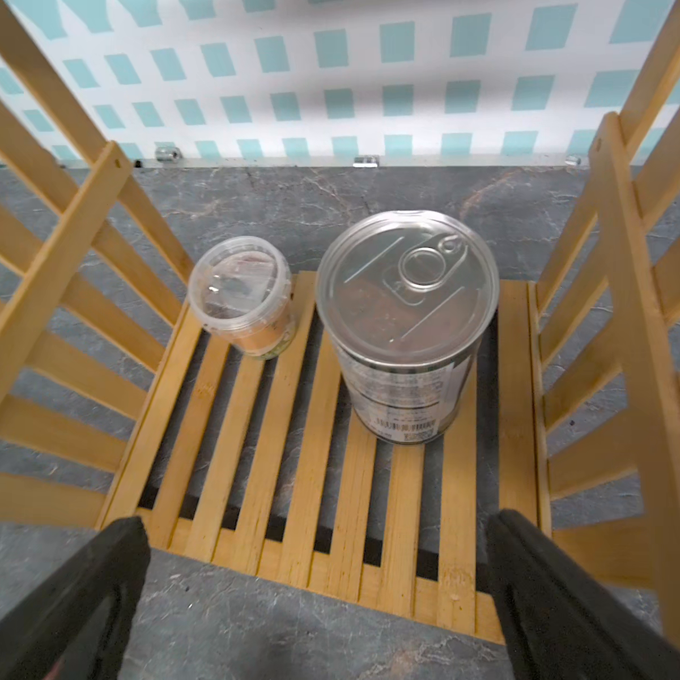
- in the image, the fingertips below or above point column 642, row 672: above
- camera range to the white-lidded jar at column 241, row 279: 261 millimetres
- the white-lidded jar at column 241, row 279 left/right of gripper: left
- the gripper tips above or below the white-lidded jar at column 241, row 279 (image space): below
